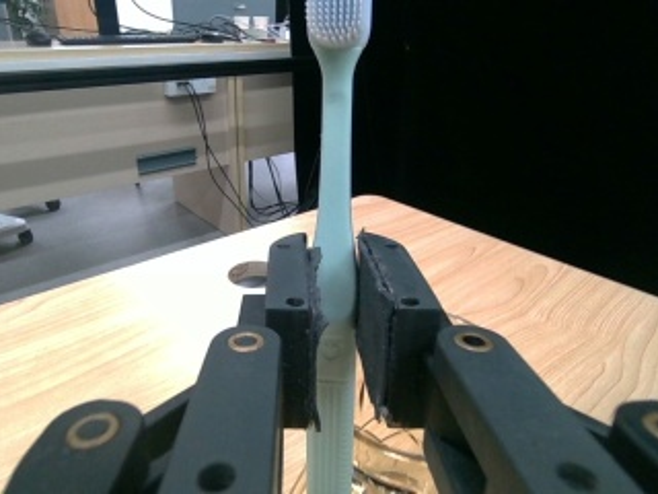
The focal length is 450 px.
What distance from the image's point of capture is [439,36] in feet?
3.971

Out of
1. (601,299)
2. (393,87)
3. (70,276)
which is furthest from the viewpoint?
(70,276)

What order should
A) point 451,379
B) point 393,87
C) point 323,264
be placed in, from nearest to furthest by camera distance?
point 451,379 → point 323,264 → point 393,87

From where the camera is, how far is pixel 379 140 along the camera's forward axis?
146.9 centimetres

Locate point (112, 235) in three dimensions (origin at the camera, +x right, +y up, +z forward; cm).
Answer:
(-95.0, 4.9, 187.4)

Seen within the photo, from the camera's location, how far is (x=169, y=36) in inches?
61.80

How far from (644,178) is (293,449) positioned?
37.87 inches

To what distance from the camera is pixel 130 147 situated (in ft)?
4.618

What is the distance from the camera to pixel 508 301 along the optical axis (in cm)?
39.0

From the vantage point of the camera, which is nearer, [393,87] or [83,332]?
[83,332]

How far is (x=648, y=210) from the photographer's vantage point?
93.2 cm

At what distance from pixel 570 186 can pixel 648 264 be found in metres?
0.216

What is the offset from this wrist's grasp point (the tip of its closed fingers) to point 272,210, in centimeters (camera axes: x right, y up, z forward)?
(-25.4, 16.8, 186.8)

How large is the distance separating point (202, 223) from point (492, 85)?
4.452 feet

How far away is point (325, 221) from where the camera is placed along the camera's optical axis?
0.326ft

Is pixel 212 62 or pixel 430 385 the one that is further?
pixel 212 62

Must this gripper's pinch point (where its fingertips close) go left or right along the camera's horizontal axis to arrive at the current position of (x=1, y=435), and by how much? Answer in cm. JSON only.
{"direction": "left", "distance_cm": 18.5}

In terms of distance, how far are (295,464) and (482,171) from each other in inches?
42.83

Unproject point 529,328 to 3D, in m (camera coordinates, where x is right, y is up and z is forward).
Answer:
(0.152, -0.062, 0.356)

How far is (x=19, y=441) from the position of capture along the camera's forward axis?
0.763 feet

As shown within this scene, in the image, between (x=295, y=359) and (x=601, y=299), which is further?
(x=601, y=299)

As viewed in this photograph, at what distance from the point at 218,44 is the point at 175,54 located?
28.2cm

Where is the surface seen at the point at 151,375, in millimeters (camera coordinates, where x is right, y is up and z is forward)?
(-118, -85, 285)

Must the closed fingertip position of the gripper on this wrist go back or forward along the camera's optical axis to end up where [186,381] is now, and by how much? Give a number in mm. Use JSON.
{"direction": "forward", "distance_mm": 168}

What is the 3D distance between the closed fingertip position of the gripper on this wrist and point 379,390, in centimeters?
3.7

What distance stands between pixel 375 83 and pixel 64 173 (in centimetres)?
101.1

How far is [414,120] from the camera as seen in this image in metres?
1.335
